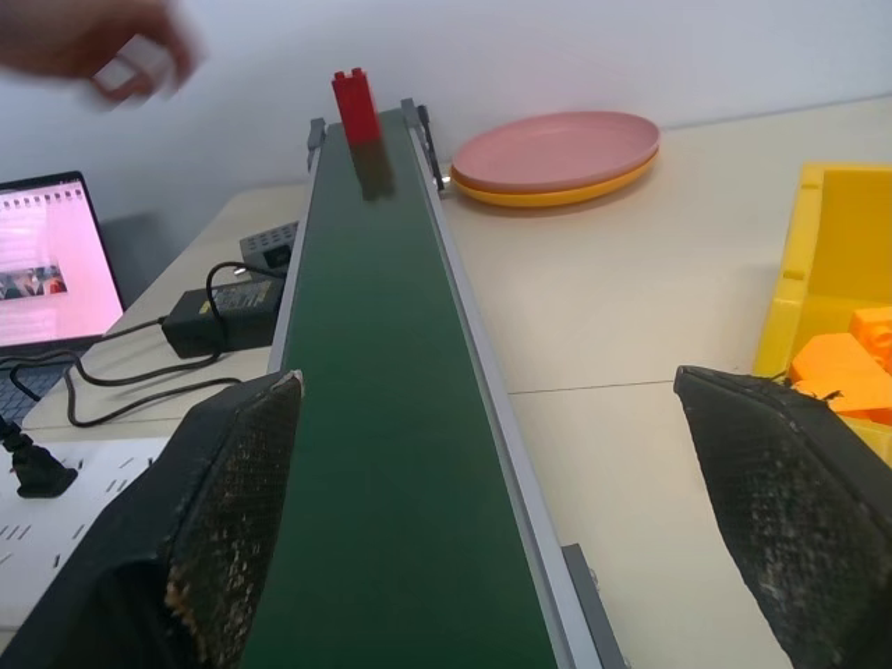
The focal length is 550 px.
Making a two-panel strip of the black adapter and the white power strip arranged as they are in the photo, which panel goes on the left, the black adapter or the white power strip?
the white power strip
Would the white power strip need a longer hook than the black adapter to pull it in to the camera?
no
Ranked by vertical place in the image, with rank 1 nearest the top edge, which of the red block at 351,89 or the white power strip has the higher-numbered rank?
the white power strip
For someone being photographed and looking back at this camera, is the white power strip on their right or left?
right
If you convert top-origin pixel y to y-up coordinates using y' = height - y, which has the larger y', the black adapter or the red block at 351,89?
the red block
